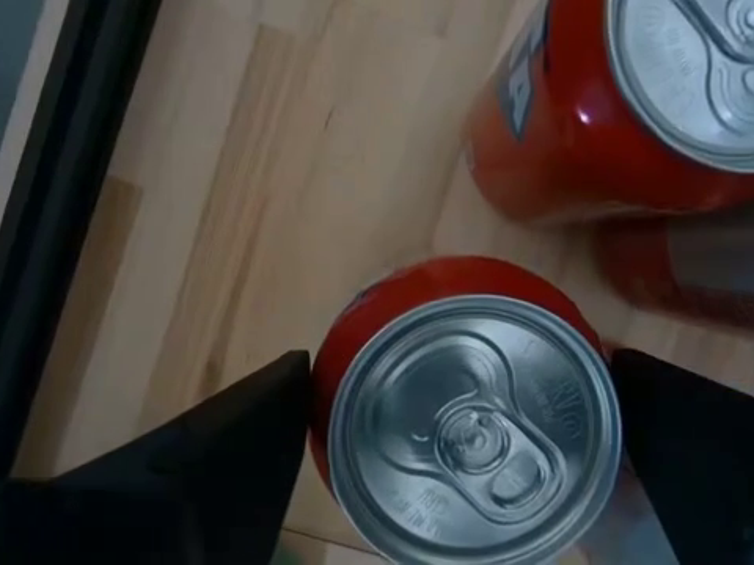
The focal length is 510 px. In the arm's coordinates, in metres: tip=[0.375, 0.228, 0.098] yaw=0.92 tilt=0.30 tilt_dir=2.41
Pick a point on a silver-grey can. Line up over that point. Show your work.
Silver-grey can: pixel (476, 429)
Going straight down, the gripper lands at: (455, 375)
Gap right in the image ≈ 0.000 m
Gap up in the image ≈ -0.004 m
Image right, in the arm's axes = (cos(yaw), sin(yaw)) = (cos(0.92), sin(0.92)) = (0.606, 0.796)
Image up, in the arm's axes = (-sin(yaw), cos(yaw)) = (-0.796, 0.606)
Move = gap right × image right + gap up × image up = 0.000 × (0.606, 0.796) + (-0.004) × (-0.796, 0.606) = (0.003, -0.002) m
Goal = tip + move = (0.375, 0.228) + (0.003, -0.002) = (0.378, 0.226) m
Distance to move = √(0.003² + (-0.002)²) = 0.004 m
Already lined up (within 0.02 m)? 0.004 < 0.02, so yes
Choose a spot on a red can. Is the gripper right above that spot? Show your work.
Red can: pixel (627, 124)
Going straight down, the gripper lands at: (455, 375)
Gap right in the image ≈ 0.026 m
Gap up in the image ≈ 0.048 m
Image right, in the arm's axes = (cos(yaw), sin(yaw)) = (cos(0.92), sin(0.92)) = (0.606, 0.796)
Image up, in the arm's axes = (-sin(yaw), cos(yaw)) = (-0.796, 0.606)
Move = gap right × image right + gap up × image up = 0.026 × (0.606, 0.796) + 0.048 × (-0.796, 0.606) = (-0.022, 0.050) m
Goal = tip + move = (0.375, 0.228) + (-0.022, 0.050) = (0.353, 0.278) m
Distance to move = √((-0.022)² + 0.050²) = 0.055 m
Lined up (within 0.02 m)? 0.055 ≥ 0.02, so no
